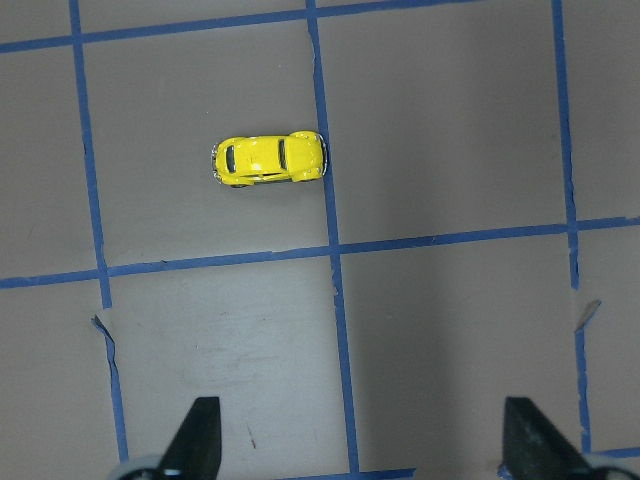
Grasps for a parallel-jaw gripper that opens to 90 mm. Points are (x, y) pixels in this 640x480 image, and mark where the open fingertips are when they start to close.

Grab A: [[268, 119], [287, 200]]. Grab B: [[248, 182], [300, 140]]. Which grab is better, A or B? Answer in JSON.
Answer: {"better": "A", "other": "too_narrow"}

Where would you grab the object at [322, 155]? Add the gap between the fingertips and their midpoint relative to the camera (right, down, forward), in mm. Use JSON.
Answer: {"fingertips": [[266, 130], [270, 192]], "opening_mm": 63, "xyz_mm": [-56, -78, 463]}

